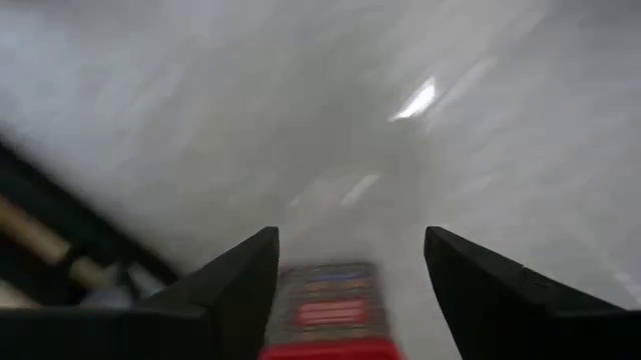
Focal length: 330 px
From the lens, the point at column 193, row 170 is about 209 mm away.
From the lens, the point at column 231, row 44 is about 190 mm away.
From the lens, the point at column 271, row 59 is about 192 mm away.
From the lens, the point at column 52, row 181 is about 210 mm away.
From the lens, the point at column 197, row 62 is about 193 mm away.
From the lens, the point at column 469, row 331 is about 80 mm away.
